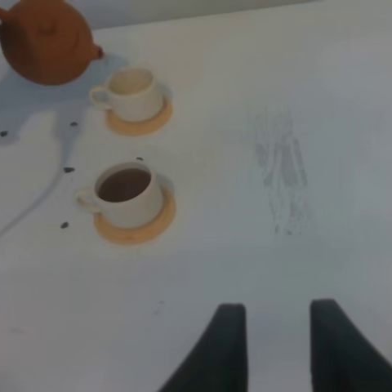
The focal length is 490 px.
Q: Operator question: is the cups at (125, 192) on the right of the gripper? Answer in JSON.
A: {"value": false}
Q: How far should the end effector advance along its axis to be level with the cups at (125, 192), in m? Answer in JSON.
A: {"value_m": 0.296}
